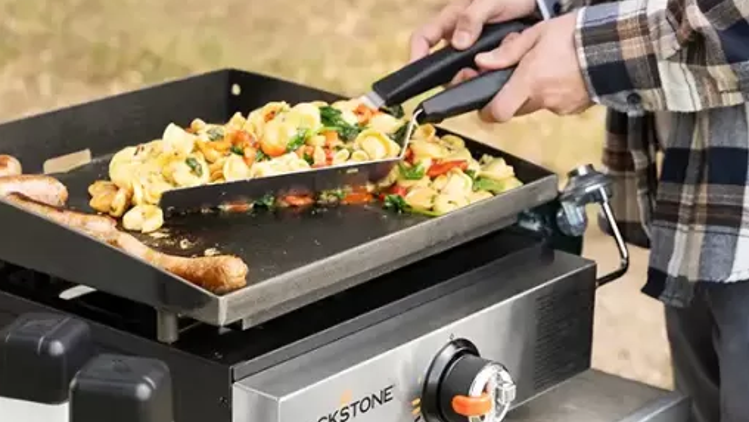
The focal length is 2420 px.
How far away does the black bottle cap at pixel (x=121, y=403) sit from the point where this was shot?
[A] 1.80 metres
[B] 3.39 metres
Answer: A
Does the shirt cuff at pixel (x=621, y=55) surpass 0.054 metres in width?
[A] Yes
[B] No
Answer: A
